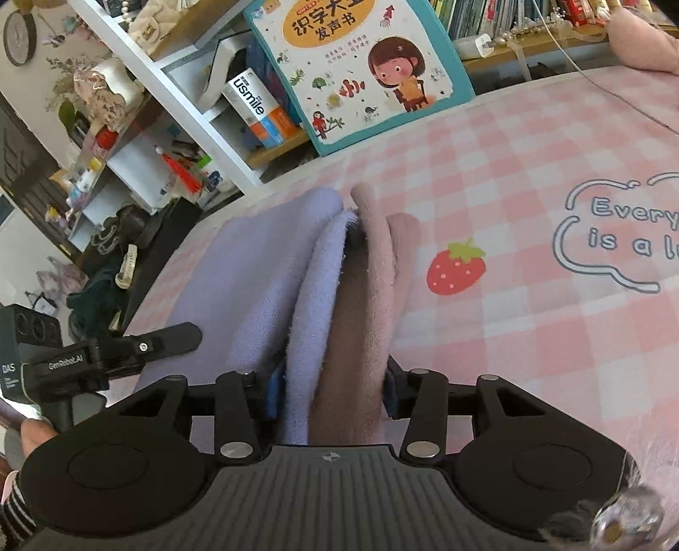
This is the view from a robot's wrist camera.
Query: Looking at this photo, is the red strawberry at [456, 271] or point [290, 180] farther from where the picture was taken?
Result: Probably point [290, 180].
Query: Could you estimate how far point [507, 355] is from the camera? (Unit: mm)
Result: Depth: 129 millimetres.
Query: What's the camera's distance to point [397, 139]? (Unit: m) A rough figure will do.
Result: Estimated at 0.35 metres.
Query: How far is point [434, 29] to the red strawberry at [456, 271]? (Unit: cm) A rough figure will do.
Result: Around 32 centimetres, point to point.
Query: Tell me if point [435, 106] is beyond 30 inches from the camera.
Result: no
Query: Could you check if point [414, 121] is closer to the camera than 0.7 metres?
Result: yes
